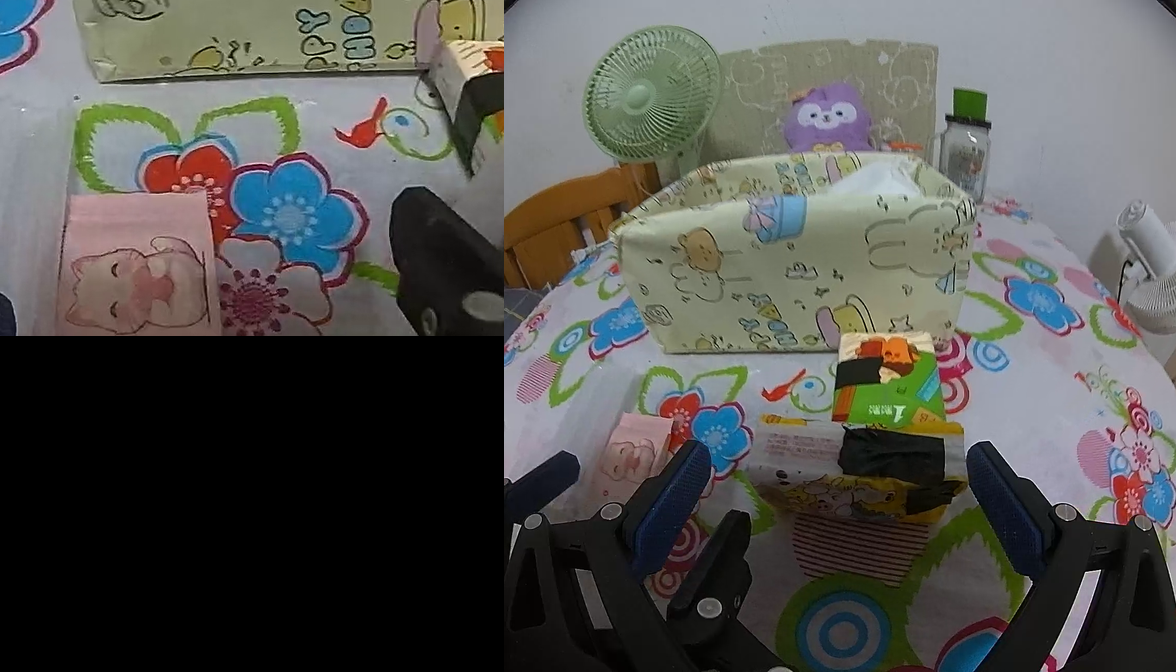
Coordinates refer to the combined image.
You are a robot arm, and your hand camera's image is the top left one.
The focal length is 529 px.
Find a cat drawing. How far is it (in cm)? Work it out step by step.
Pixel: (138, 291)
Opposite edges: (73, 295), (203, 277)
Apparent size = √((203 − 73)² + (295 − 277)²) = 131 px
True size ≈ 3.5 cm
Distance from the camera = focal length × true size / apparent size = 529 × 3.5 / 131 = 14.1 cm
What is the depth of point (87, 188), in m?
0.158
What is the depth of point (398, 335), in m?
0.128
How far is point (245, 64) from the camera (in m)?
0.188
